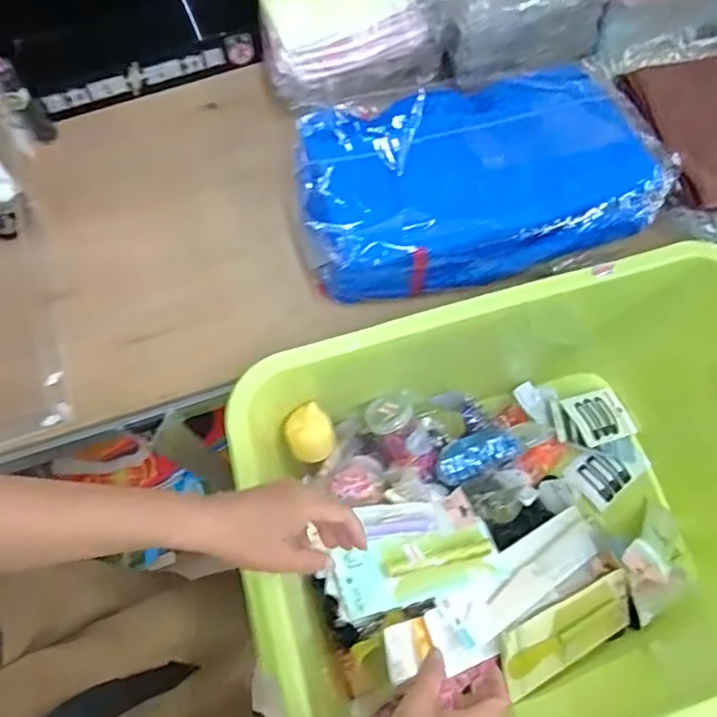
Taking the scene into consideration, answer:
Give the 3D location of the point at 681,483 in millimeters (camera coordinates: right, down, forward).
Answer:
(447, 174, 809)

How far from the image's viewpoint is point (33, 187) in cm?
66.1

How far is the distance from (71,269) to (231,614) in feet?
1.359

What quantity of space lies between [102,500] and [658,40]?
0.760 meters

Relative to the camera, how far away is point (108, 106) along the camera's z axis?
71.1 cm

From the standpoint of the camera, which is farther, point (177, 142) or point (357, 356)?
point (177, 142)

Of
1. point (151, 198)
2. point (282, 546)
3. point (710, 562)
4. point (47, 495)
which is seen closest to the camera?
point (47, 495)

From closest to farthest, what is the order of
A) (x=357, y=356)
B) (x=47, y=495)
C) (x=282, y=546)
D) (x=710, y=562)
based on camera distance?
(x=47, y=495), (x=282, y=546), (x=357, y=356), (x=710, y=562)

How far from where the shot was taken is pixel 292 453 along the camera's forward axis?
2.081 feet

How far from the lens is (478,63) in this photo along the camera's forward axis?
657 mm

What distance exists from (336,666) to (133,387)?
0.377 m

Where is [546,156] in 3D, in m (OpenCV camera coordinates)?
(0.190, -0.204, 0.590)

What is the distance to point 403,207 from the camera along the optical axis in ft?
1.872

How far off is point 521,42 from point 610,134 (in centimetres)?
16.3

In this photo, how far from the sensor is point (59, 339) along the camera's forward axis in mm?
604

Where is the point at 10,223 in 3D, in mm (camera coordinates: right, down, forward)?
(-384, -149, 644)

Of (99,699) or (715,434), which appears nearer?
(99,699)

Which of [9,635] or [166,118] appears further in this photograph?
[166,118]

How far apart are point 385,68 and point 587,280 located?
0.336 meters

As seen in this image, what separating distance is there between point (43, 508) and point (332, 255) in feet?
1.034

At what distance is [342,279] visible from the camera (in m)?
0.566

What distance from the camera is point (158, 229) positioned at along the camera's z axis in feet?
2.158

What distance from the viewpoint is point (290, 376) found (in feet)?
1.836
